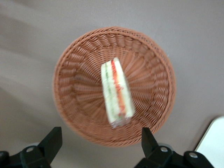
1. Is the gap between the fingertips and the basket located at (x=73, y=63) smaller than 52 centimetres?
Yes.
